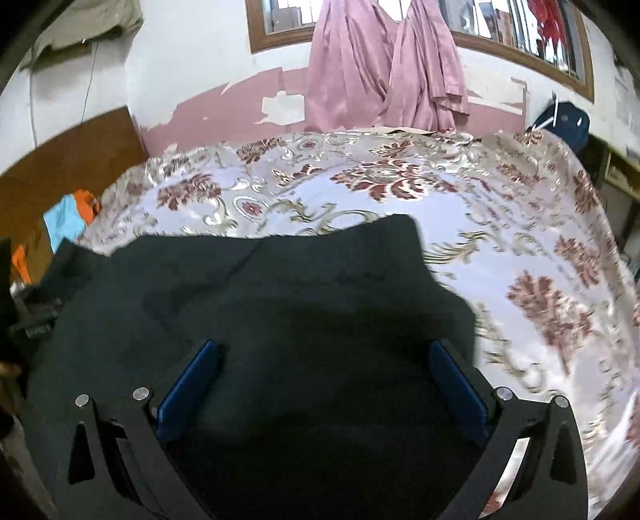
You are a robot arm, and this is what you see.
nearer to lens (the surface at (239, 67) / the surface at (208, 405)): The surface at (208, 405)
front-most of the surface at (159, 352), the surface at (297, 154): The surface at (159, 352)
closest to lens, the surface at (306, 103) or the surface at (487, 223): The surface at (487, 223)
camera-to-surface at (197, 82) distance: 857 mm
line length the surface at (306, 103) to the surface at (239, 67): 399 mm
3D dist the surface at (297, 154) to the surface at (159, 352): 674 mm
